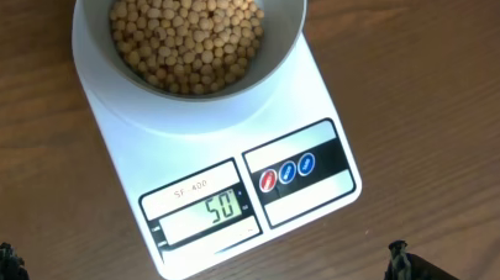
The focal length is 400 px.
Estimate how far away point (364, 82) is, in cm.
30.4
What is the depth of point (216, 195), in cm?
26.3
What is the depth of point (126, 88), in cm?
23.2
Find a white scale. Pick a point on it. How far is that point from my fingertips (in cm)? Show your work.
Where the fingertips would meet: pixel (204, 275), depth ≈ 9.5 cm
White scale: pixel (236, 163), depth ≈ 26.5 cm
Forward = object depth - fingertip depth = 26.5 - 9.5 = 17.0 cm
Right of the fingertips ≈ 1.9 cm
Down from the fingertips ≈ -1.4 cm
Distance = √(forward² + right² + down²) = √(17.0² + 1.9² + (-1.4)²) = 17.2 cm
